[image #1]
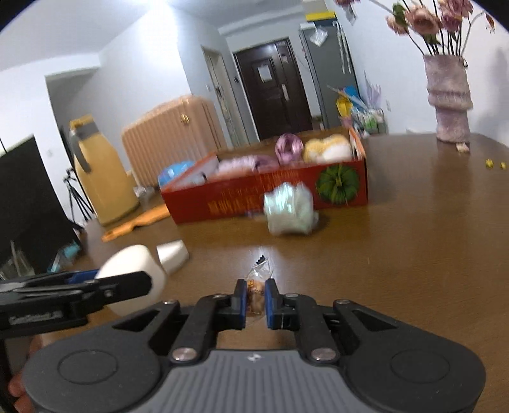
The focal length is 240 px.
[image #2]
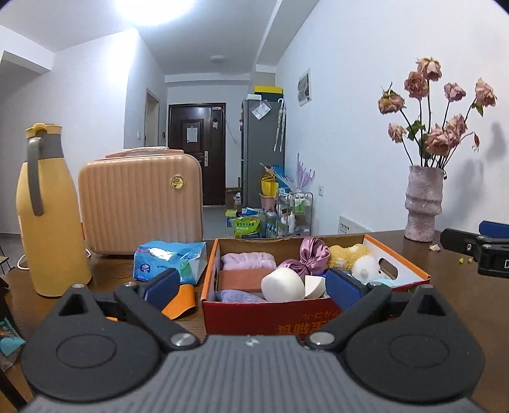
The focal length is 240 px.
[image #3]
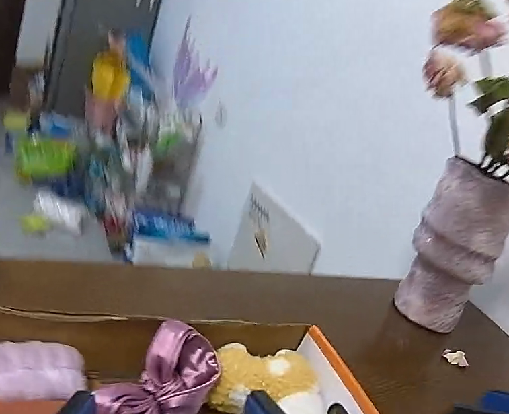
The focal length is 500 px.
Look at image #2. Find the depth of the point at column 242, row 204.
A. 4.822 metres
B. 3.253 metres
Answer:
B. 3.253 metres
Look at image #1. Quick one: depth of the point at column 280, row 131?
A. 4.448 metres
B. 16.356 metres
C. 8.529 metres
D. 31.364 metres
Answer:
A. 4.448 metres
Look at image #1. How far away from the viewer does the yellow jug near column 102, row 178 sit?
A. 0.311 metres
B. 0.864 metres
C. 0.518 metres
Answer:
C. 0.518 metres
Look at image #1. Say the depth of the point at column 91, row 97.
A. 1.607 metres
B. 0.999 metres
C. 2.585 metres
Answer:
C. 2.585 metres
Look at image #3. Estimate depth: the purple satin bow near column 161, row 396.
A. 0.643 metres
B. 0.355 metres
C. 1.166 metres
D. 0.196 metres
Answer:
B. 0.355 metres
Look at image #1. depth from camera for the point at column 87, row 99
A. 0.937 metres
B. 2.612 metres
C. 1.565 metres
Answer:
B. 2.612 metres
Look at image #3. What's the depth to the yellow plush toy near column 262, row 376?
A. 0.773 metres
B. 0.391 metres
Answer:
B. 0.391 metres
